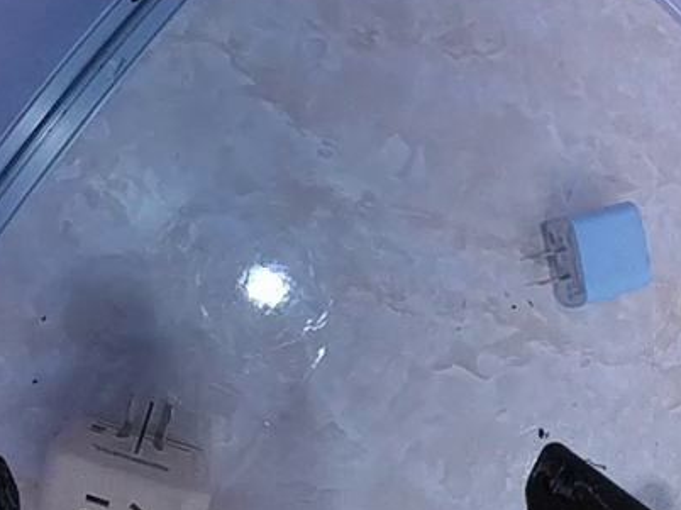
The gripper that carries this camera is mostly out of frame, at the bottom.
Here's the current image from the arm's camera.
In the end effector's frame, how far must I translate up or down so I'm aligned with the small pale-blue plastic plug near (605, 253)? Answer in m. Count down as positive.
+0.042

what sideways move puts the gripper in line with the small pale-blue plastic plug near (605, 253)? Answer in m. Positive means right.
+0.153

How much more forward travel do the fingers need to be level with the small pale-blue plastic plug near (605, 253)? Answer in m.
0.139

